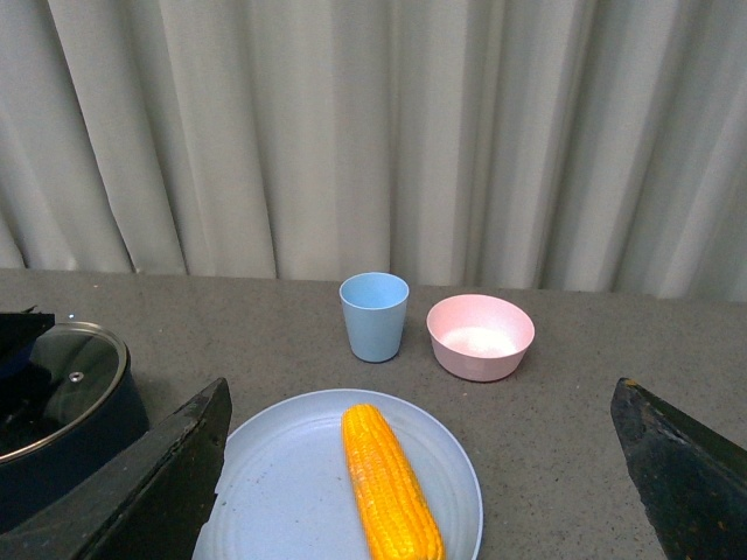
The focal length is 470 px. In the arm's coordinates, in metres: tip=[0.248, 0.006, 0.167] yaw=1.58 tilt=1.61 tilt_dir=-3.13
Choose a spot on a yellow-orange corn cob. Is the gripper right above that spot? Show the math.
Yellow-orange corn cob: pixel (400, 527)
Going straight down, the gripper lands: below the image
Offset right in the image ≈ 0.003 m
Offset up in the image ≈ 0.122 m
Image right, in the arm's axes = (cos(yaw), sin(yaw)) = (cos(1.58), sin(1.58)) = (-0.009, 1.000)
Image up, in the arm's axes = (-sin(yaw), cos(yaw)) = (-1.000, -0.009)
Move = offset right × image right + offset up × image up = 0.003 × (-0.009, 1.000) + 0.122 × (-1.000, -0.009) = (-0.122, 0.002) m
Goal = tip + move = (0.248, 0.006) + (-0.122, 0.002) = (0.126, 0.008) m
Distance to move = √((-0.122)² + 0.002²) = 0.122 m
Lined up (within 0.02 m)? 0.122 ≥ 0.02, so no
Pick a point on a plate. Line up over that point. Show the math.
Plate: pixel (284, 506)
Going straight down, the gripper lands: below the image
Offset right in the image ≈ -0.089 m
Offset up in the image ≈ 0.173 m
Image right, in the arm's axes = (cos(yaw), sin(yaw)) = (cos(1.58), sin(1.58)) = (-0.009, 1.000)
Image up, in the arm's axes = (-sin(yaw), cos(yaw)) = (-1.000, -0.009)
Move = offset right × image right + offset up × image up = -0.089 × (-0.009, 1.000) + 0.173 × (-1.000, -0.009) = (-0.172, -0.091) m
Goal = tip + move = (0.248, 0.006) + (-0.172, -0.091) = (0.076, -0.085) m
Distance to move = √((-0.172)² + (-0.091)²) = 0.195 m
Lined up to begin with (within 0.02 m)? 0.195 ≥ 0.02, so no
